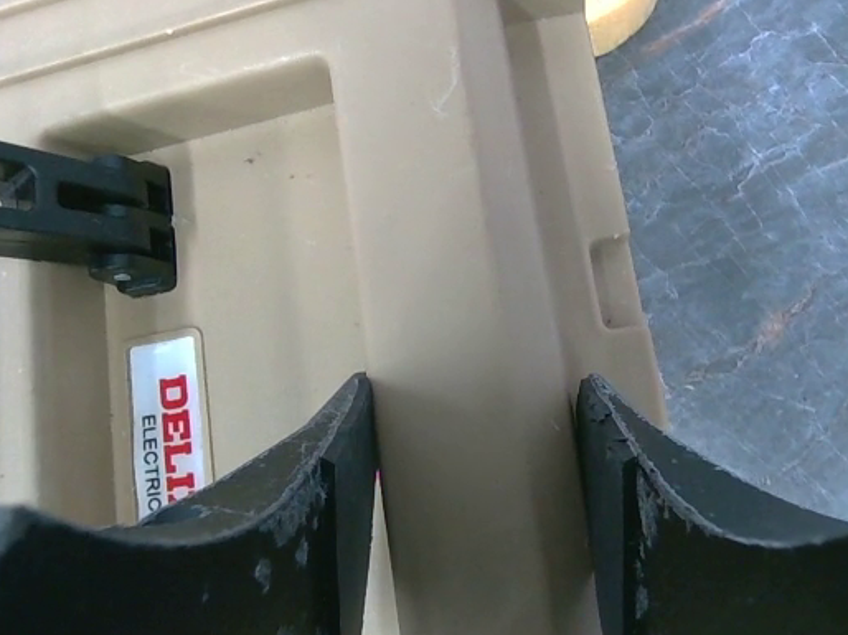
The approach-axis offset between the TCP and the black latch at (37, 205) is 0.03 m.
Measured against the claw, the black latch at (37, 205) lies left.
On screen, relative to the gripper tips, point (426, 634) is lower.
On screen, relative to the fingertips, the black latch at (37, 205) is higher.
